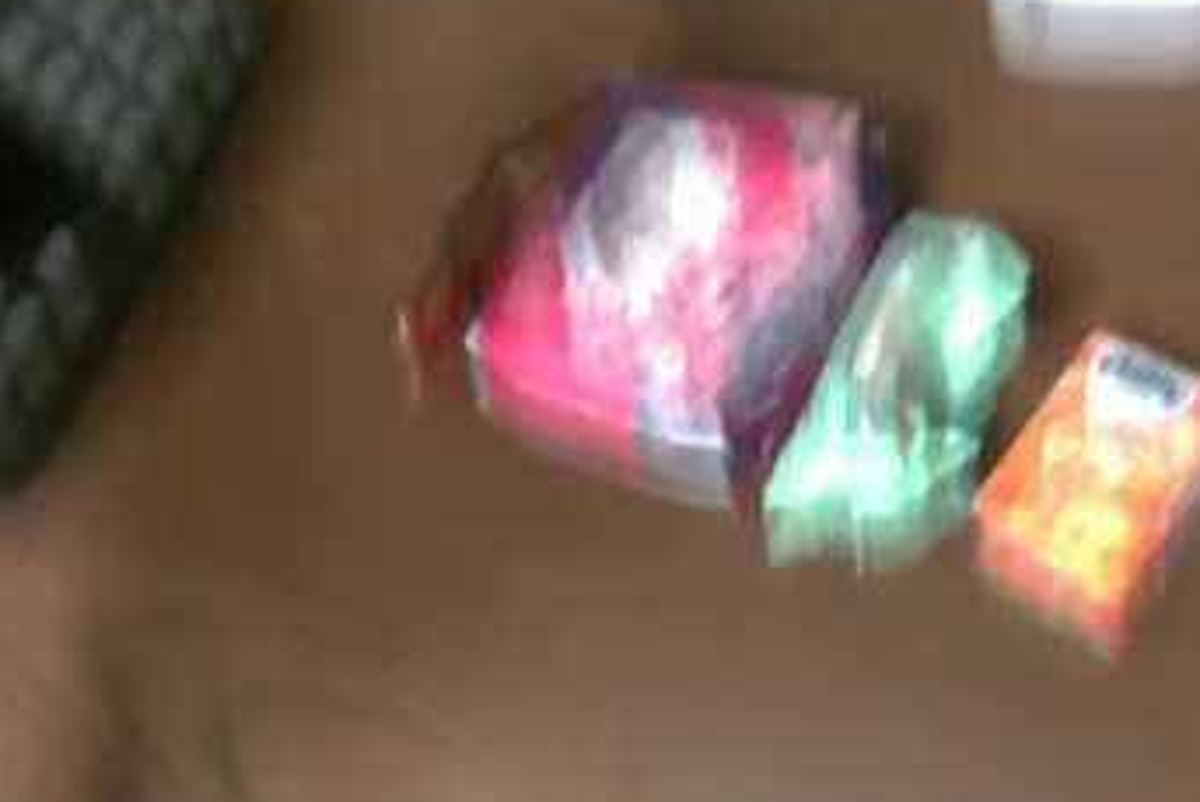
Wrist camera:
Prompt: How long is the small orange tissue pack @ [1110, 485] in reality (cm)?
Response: 9.1

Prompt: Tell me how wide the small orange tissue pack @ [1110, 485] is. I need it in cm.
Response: 6.0

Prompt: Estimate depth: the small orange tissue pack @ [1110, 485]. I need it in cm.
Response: 35.4

